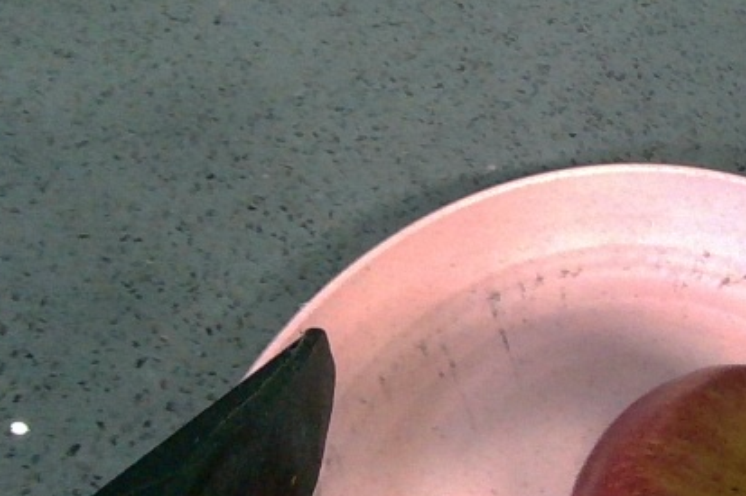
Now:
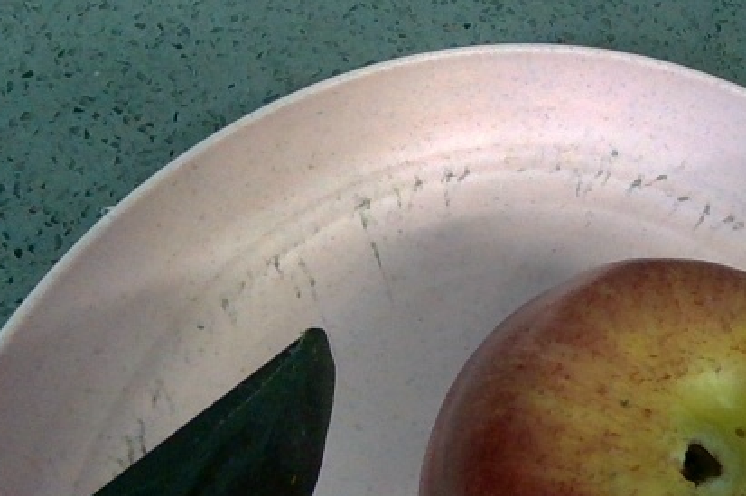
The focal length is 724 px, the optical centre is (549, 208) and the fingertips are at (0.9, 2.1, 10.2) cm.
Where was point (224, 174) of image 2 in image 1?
[387, 273]
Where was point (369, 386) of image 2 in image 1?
[502, 457]
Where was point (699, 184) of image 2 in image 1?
out of view
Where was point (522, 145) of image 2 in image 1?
[628, 246]
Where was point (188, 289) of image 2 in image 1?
[354, 369]
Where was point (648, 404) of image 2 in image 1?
out of view
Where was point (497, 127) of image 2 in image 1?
[607, 231]
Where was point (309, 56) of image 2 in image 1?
[440, 161]
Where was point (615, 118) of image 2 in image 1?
[708, 225]
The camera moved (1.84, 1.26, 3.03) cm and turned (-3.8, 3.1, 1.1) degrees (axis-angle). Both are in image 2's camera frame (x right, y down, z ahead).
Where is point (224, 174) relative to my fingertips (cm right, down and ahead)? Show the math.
Match in image 1: (387, 273)
Lens distortion: small
Corrected for the turn = (387, 273) rotated by (3.8, -3.1, -1.1) degrees = (347, 229)
Disparity in x = 347 - 224 = 123 px
Pixels from centre = 347 - 549 = -202 px
Depth = (focal length * move right - pixels from centre * move ahead) / disparity = (724 * 1.84 - (-202) * 3.03) / 123 = (1332.16 - (-612.06)) / 123 = 1944.22 / 123 = 15.8 cm
Right of the camera = (x - centre x) * depth / focal length = (224 - 549) * 15.8 / 724 = -7.1 cm
Down from the camera = (y - centre y) * depth / focal length = (174 - 208) * 15.8 / 724 = -0.7 cm
Offset = (right, down, depth) - fingertips = (-7.1, -0.7, 15.8) - (0.9, 2.1, 10.2) = (-8.0, -2.8, 5.6) cm
Between the fingers? no
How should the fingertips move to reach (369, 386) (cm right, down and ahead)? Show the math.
Match in image 1: (502, 457)
Lens distortion: small
Corrected for the turn = (502, 457) rotated by (3.8, -3.1, -1.1) degrees = (468, 407)
Disparity in x = 468 - 369 = 99 px
Pixels from centre = 468 - 549 = -81 px
Depth = (focal length * move right - pixels from centre * move ahead) / disparity = (724 * 1.84 - (-81) * 3.03) / 99 = (1332.16 - (-245.43)) / 99 = 1577.59 / 99 = 15.9 cm
Right of the camera = (x - centre x) * depth / focal length = (369 - 549) * 15.9 / 724 = -4.0 cm
Down from the camera = (y - centre y) * depth / focal length = (386 - 208) * 15.9 / 724 = 3.9 cm
Offset = (right, down, depth) - fingertips = (-4.0, 3.9, 15.9) - (0.9, 2.1, 10.2) = (-4.9, 1.8, 5.7) cm
Between the fingers? no
